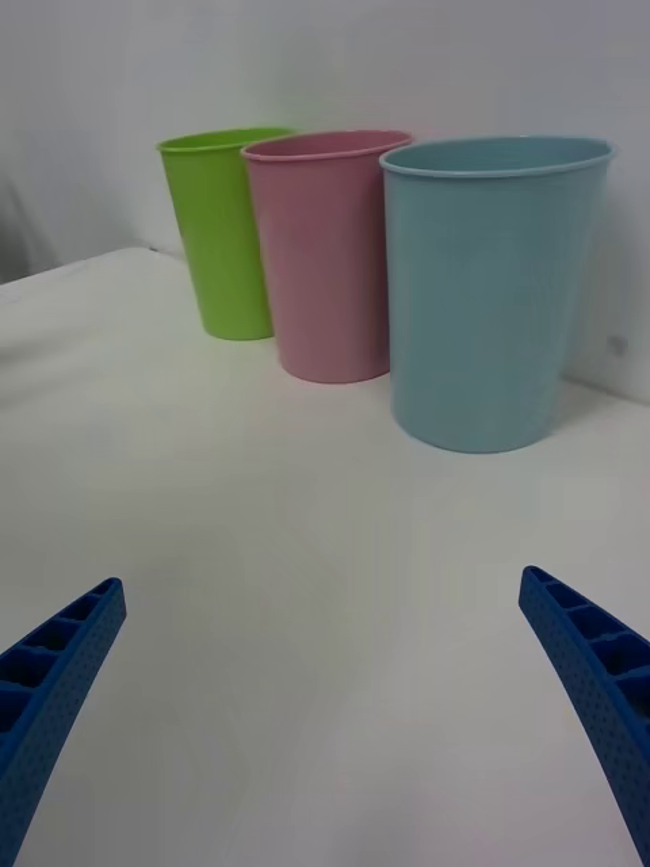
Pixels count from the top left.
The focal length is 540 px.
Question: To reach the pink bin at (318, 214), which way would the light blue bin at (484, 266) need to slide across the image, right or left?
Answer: Left

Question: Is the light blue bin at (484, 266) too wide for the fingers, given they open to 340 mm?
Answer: No

